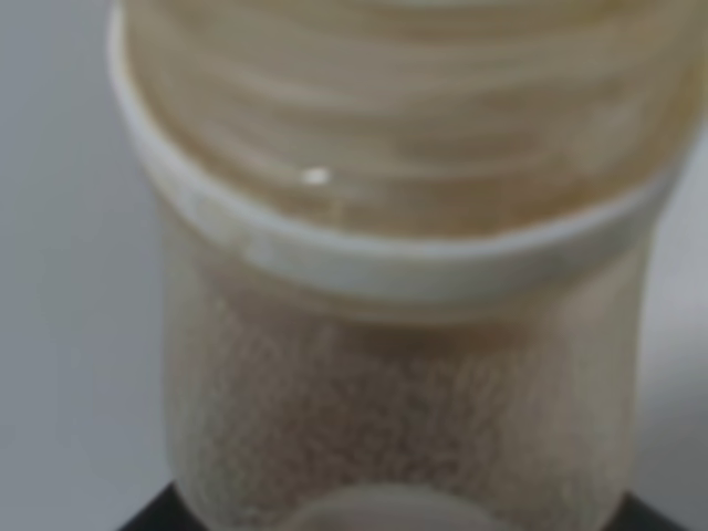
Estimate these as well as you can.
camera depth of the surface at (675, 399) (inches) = 9
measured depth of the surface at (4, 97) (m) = 0.33
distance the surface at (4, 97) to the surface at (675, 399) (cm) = 33
